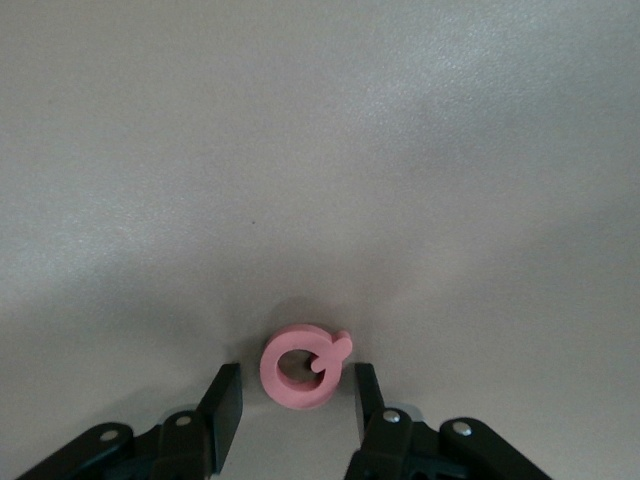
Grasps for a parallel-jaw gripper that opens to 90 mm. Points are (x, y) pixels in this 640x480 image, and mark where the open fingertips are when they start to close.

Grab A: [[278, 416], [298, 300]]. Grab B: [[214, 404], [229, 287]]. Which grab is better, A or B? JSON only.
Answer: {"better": "A", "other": "misses"}

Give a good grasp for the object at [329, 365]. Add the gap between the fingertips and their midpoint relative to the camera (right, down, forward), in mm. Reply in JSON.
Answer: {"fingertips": [[237, 353], [373, 372]], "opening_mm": 56, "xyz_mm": [-7, 49, 157]}

